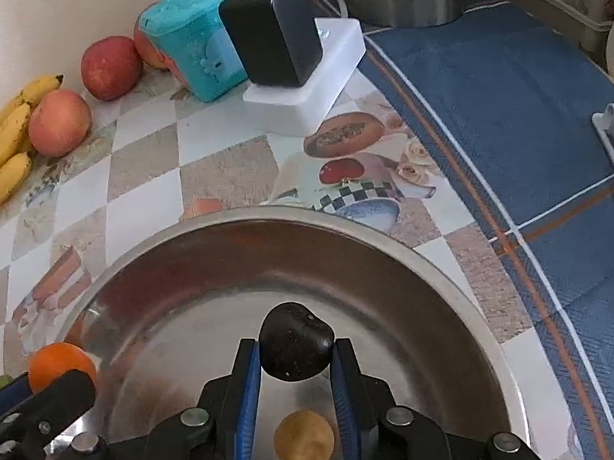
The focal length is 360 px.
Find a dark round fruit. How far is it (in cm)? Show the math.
Pixel: (296, 348)
Edge pixels: (289, 381), (302, 305)
Apparent size = sqrt((302 - 289)^2 + (381 - 305)^2) = 77 px
Physical size: about 2.8 cm
Depth = focal length * physical size / apparent size = 360 * 2.8 / 77 = 13.1 cm
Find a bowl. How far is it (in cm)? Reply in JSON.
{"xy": [410, 260], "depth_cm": 13.6}
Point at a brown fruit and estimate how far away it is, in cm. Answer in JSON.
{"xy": [303, 442], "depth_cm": 12.5}
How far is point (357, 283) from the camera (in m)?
0.157
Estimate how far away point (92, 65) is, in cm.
29.9
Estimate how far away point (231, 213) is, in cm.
17.1
